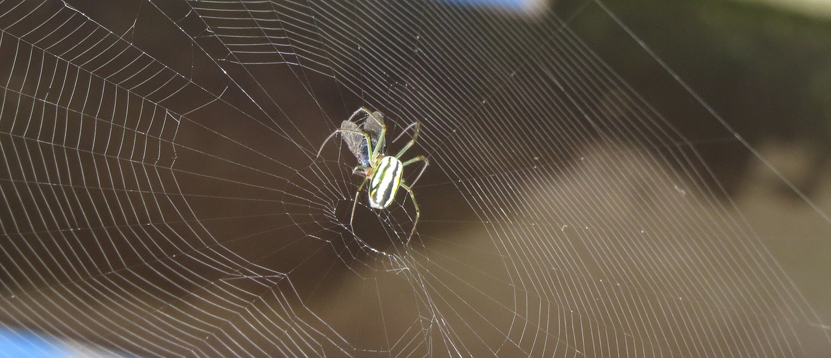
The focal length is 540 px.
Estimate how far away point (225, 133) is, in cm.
8.0
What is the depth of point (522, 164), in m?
0.085
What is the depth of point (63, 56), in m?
0.072
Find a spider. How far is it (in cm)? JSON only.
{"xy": [379, 160], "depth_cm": 7.8}
